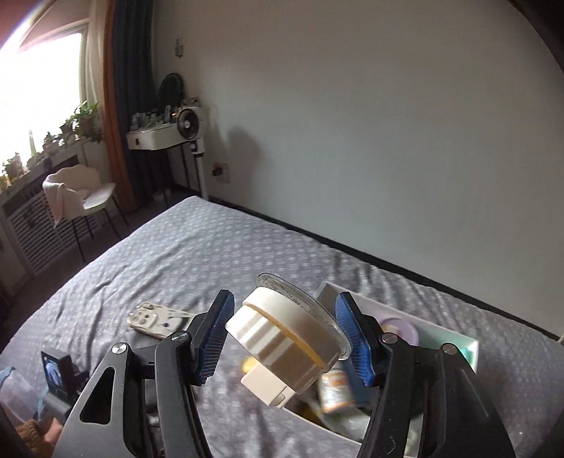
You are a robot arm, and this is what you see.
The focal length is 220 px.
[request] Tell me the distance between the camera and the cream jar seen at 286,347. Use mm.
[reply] Around 74 mm
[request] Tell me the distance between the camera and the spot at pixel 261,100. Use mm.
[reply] Around 1020 mm
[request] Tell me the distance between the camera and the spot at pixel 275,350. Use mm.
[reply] Around 74 mm
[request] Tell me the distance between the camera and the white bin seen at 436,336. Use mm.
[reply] Around 254 mm
